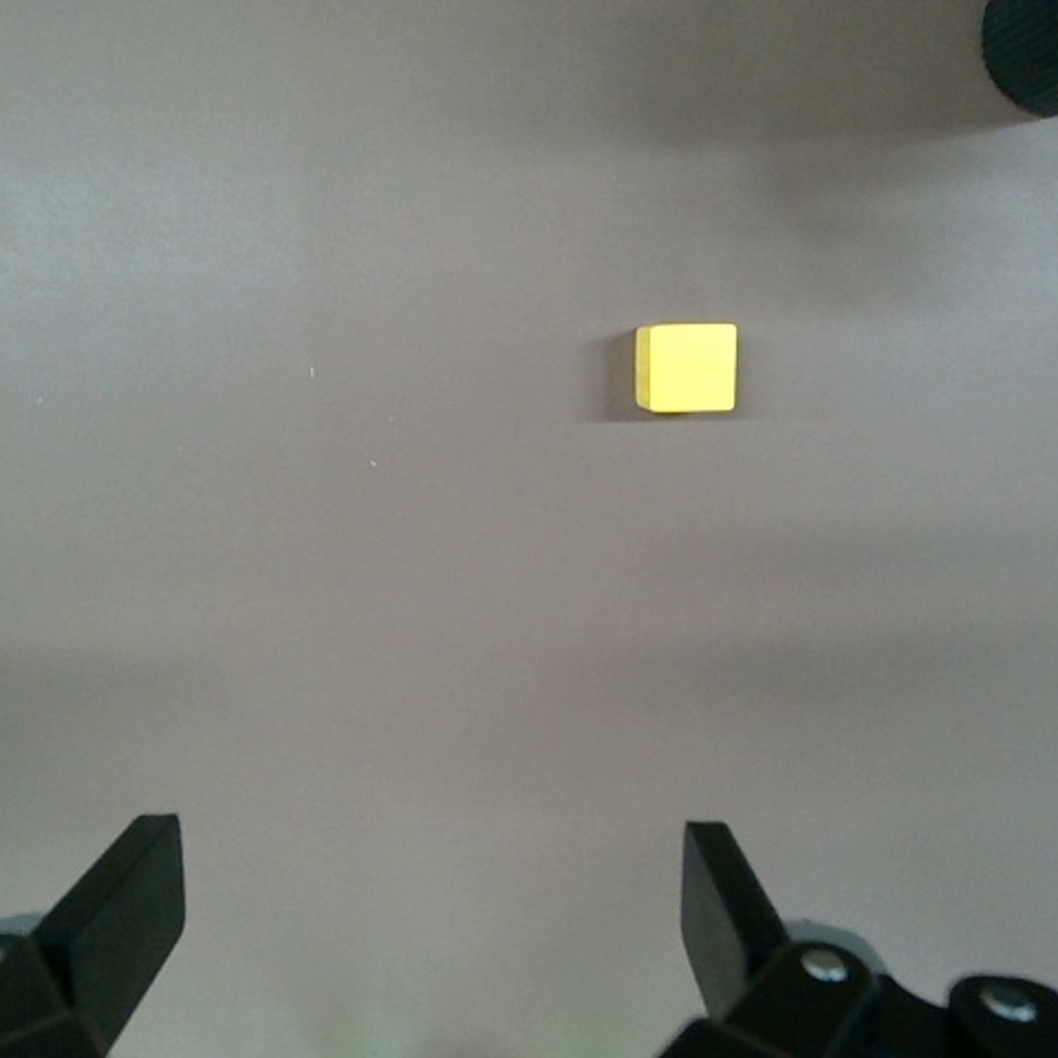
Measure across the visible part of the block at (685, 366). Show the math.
Actual size ≈ 5.0 cm
Edges: (685, 325), (685, 413)
Size in the image = 413 - 325 = 88 px
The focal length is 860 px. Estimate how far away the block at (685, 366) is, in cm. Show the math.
Distance from the camera = focal length · actual size / size in the image = 860 · 5.0 / 88 = 48.9 cm
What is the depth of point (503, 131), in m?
0.505
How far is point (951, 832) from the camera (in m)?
0.606
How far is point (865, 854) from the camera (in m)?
0.609
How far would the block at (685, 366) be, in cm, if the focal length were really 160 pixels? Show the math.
Distance from the camera = focal length · actual size / size in the image = 160 · 5.0 / 88 = 9.1 cm
